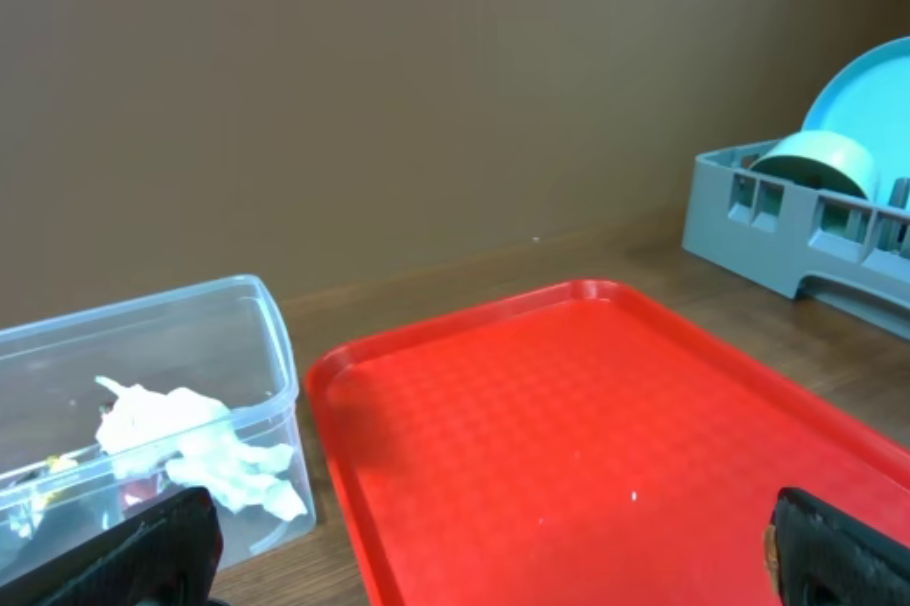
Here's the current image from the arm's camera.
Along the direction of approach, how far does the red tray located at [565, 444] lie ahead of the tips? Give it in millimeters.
Approximately 224mm.

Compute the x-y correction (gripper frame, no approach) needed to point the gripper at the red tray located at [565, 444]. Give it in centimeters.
4.3cm right, 16.5cm down.

